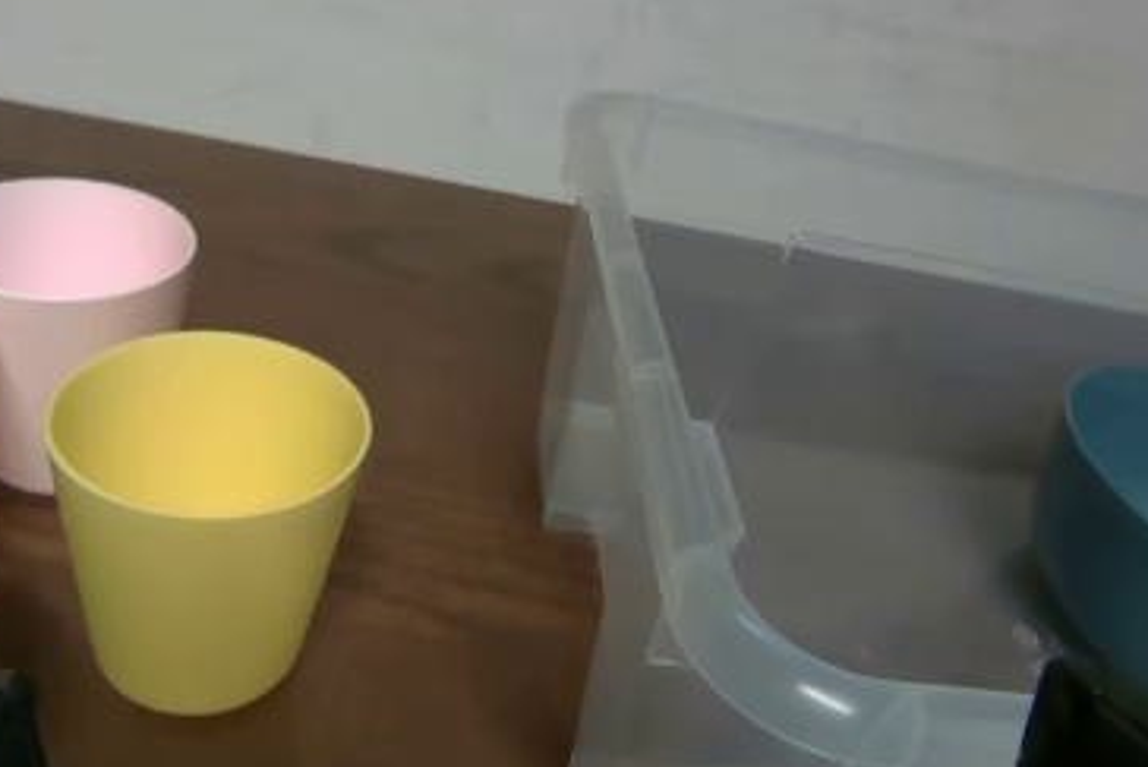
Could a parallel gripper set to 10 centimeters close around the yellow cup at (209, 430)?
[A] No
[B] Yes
[B] Yes
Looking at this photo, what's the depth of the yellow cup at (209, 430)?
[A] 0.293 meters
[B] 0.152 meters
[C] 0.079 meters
[A] 0.293 meters
